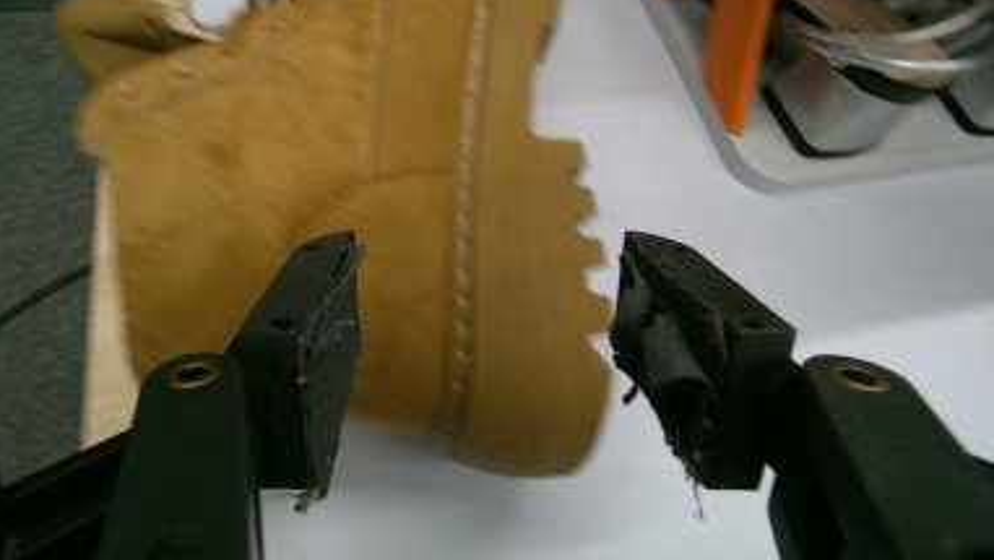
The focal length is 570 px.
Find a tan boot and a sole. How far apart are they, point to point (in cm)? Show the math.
Tan boot: at (303, 131), depth ≈ 16.7 cm
Sole: at (529, 371), depth ≈ 15.5 cm
Gap across the image ≈ 9.5 cm
Depth gap = 16.7 - 15.5 = 1.2 cm
Distance = √(gap across the image² + depth gap²) = √(9.5² + 1.2²) = 9.6 cm
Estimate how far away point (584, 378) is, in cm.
15.5
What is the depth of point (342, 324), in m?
0.090
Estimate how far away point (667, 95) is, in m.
0.315
